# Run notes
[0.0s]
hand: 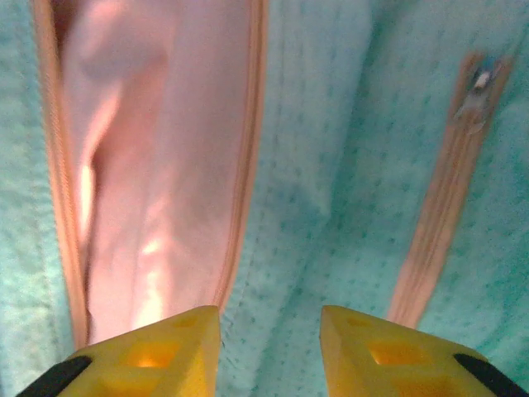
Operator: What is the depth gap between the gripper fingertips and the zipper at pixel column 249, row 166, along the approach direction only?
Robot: Approximately 35 millimetres.
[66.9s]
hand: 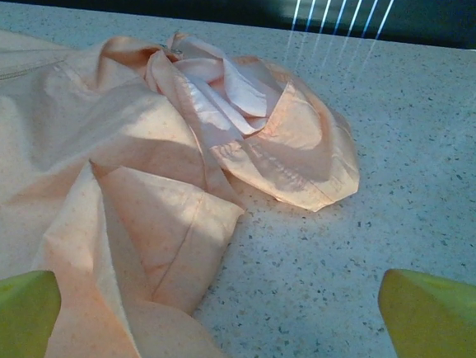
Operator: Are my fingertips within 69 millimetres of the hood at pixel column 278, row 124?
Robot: No.
